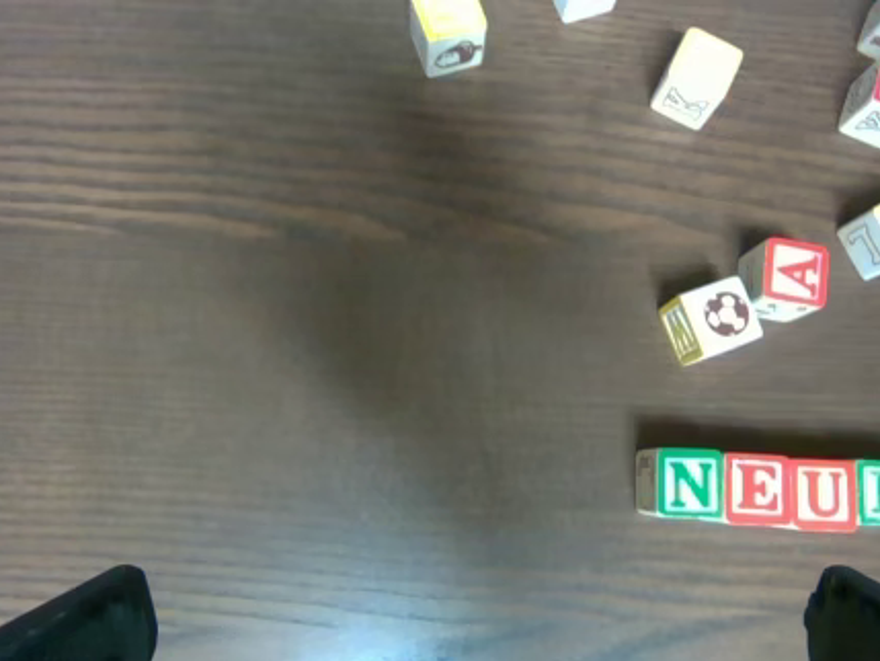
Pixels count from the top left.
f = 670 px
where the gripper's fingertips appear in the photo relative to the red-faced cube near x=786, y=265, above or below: below
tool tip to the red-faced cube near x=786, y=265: 11 in
